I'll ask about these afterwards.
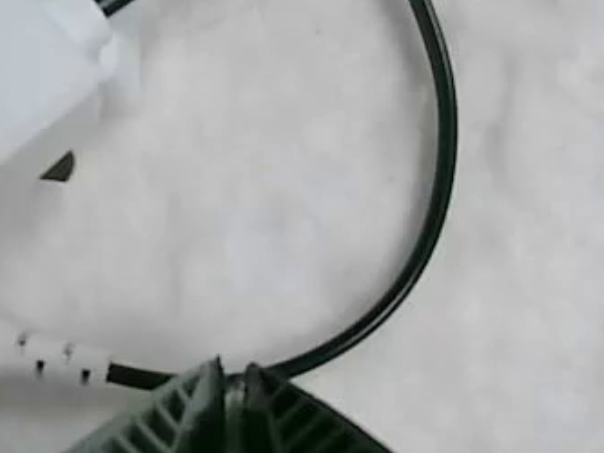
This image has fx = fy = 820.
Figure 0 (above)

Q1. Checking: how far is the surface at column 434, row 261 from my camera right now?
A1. In this image, the depth of the surface at column 434, row 261 is roughly 0.150 meters.

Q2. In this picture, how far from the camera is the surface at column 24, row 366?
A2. The distance from the camera to the surface at column 24, row 366 is 0.133 meters.

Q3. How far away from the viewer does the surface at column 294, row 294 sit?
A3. The surface at column 294, row 294 has a depth from the camera of 0.147 meters.

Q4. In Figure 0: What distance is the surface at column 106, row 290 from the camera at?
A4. From where the picture was taken, the surface at column 106, row 290 is about 0.145 meters away.

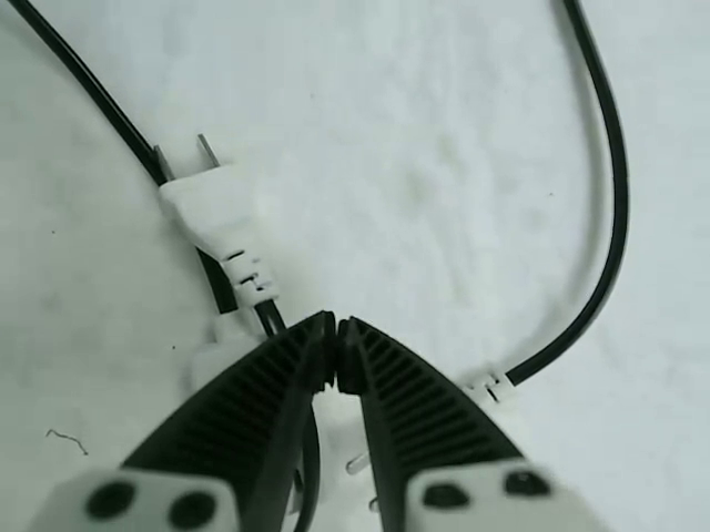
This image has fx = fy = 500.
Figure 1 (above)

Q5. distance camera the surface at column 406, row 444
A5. Measured from the camera, the surface at column 406, row 444 is 0.087 meters away.

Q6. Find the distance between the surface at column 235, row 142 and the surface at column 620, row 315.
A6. The actual distance between the surface at column 235, row 142 and the surface at column 620, row 315 is close to 0.132 meters.

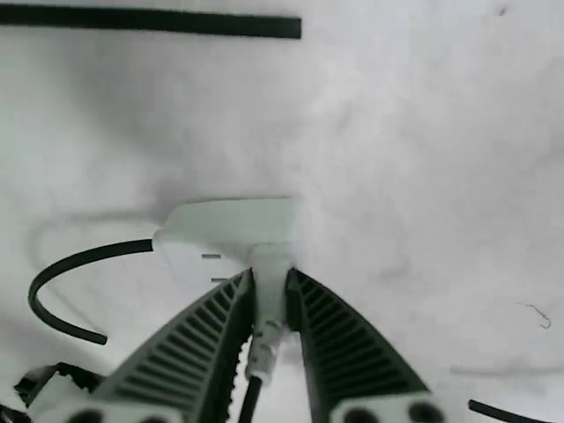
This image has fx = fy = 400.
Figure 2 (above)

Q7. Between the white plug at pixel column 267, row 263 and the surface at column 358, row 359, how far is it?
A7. The actual distance between the surface at column 358, row 359 and the white plug at pixel column 267, row 263 is close to 0.045 meters.

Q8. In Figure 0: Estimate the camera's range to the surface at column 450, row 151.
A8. The surface at column 450, row 151 has a depth from the camera of 0.148 meters.

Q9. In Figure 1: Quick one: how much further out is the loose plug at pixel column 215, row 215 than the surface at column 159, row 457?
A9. The offset in depth of the loose plug at pixel column 215, row 215 relative to the surface at column 159, row 457 is 0.059 meters.

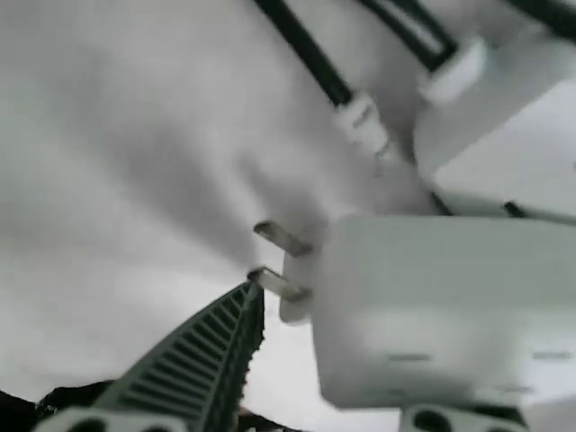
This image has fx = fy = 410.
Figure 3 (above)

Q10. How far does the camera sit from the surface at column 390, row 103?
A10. From the look of it, the surface at column 390, row 103 is 0.083 meters from the camera.

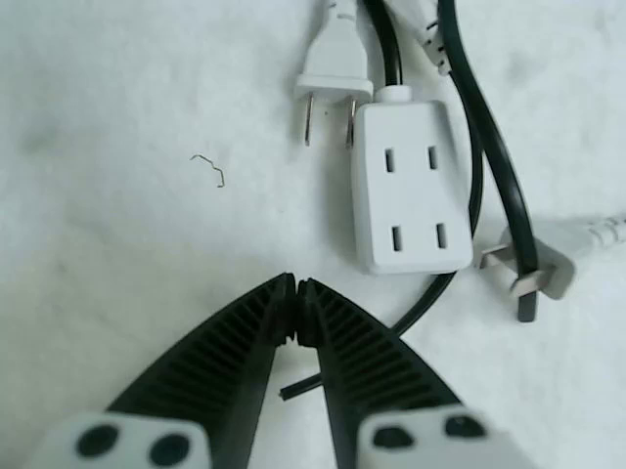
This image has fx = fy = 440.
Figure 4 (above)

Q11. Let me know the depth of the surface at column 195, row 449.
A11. The z-distance from the camera to the surface at column 195, row 449 is 0.070 meters.

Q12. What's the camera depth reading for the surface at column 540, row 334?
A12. Seen from the camera, the surface at column 540, row 334 lies at a depth of 0.145 meters.

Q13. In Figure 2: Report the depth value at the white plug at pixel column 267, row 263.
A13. The white plug at pixel column 267, row 263 is at a depth of 0.126 meters.

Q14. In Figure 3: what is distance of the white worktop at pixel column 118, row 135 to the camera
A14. The range from the camera to the white worktop at pixel column 118, row 135 is 0.089 meters.

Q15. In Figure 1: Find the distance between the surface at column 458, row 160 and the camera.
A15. The depth of the surface at column 458, row 160 is 0.157 meters.

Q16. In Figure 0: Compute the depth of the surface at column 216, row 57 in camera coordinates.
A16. The distance between the lens and the surface at column 216, row 57 is 0.151 meters.

